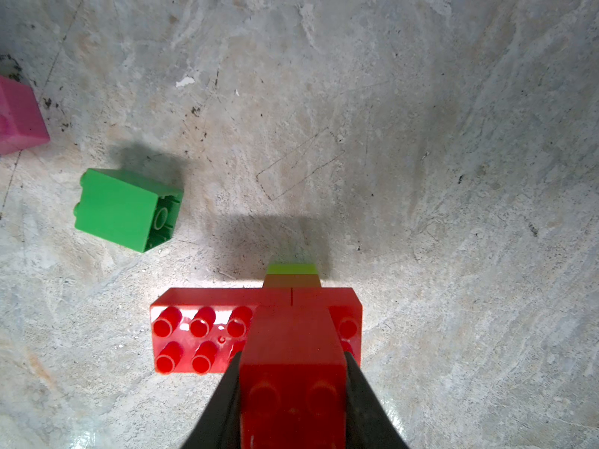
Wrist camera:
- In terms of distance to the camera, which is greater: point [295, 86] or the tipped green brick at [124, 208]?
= point [295, 86]
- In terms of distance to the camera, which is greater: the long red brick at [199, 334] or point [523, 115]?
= point [523, 115]
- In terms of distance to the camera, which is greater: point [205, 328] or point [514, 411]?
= point [514, 411]
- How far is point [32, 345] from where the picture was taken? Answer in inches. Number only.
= 6.6
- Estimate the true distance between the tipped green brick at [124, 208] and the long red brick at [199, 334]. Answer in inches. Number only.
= 2.8
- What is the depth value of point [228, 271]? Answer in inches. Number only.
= 6.6
